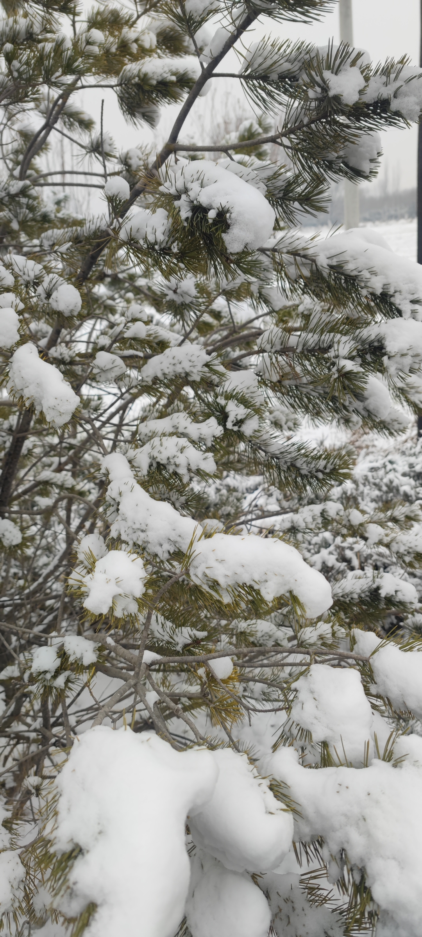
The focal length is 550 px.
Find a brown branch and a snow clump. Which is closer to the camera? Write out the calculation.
Brown branch: at (165, 149), depth ≈ 105.5 cm
Snow clump: at (242, 818), depth ≈ 57.6 cm
Depths: 57.6 < 105.5
Closer to the camera: snow clump
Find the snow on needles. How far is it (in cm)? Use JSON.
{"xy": [212, 552], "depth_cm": 71.5}
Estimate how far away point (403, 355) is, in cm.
84.8
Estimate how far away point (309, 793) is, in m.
0.637
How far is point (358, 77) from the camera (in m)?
0.827
